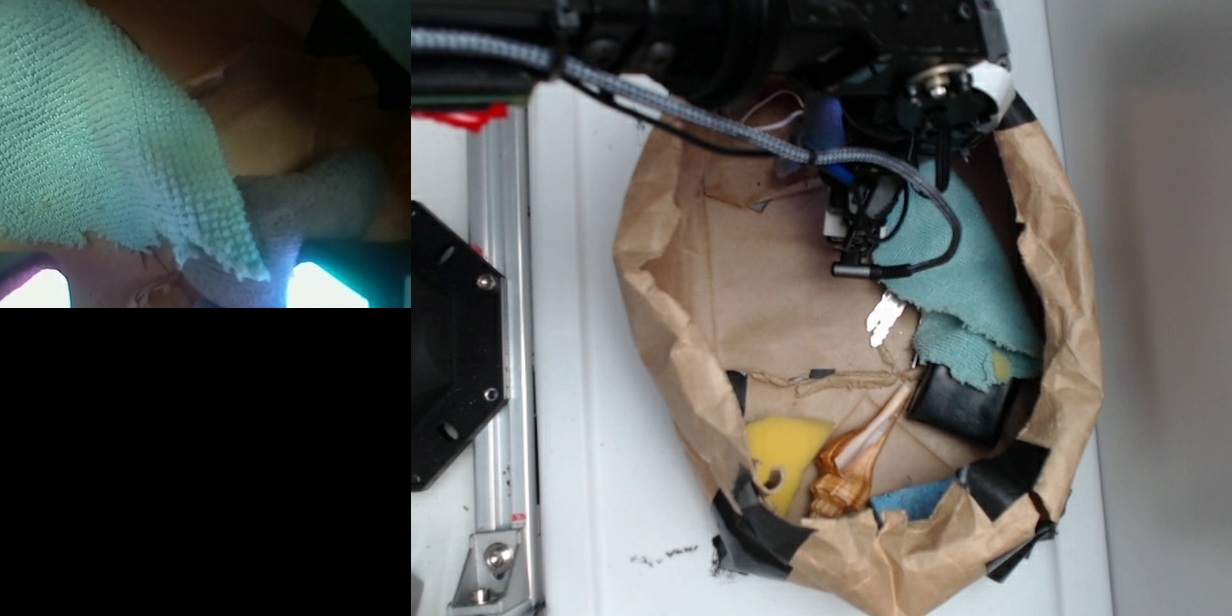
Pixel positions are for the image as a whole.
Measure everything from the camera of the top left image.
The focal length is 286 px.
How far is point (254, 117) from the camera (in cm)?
9.4
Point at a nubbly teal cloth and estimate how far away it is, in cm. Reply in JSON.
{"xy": [41, 123], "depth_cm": 7.3}
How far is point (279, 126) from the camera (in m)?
0.09
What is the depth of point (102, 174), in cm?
7.6
